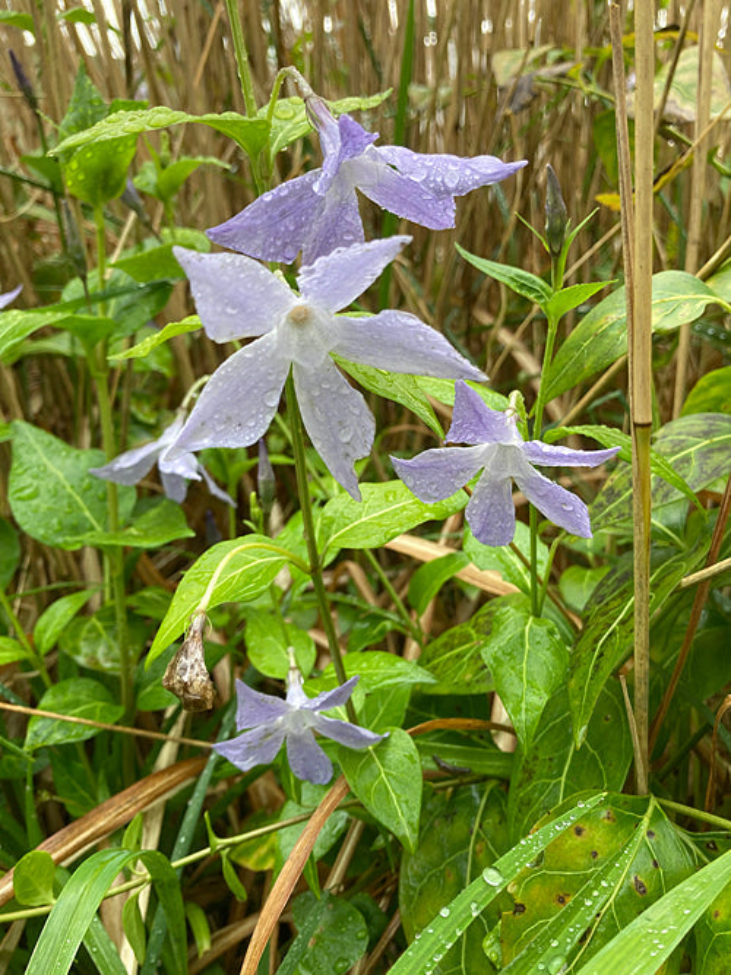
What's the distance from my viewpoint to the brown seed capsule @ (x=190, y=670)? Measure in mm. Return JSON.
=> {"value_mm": 189}
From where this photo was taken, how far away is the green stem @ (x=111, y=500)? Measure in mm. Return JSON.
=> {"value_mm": 300}
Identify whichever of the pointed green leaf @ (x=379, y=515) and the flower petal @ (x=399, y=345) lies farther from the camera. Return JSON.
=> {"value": "pointed green leaf"}
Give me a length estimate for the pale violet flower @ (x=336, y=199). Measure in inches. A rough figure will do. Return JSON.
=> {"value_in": 2}
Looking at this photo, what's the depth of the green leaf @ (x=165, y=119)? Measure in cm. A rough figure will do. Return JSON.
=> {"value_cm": 19}
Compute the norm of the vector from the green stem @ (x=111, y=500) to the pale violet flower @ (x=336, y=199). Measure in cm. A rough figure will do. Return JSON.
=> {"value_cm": 13}
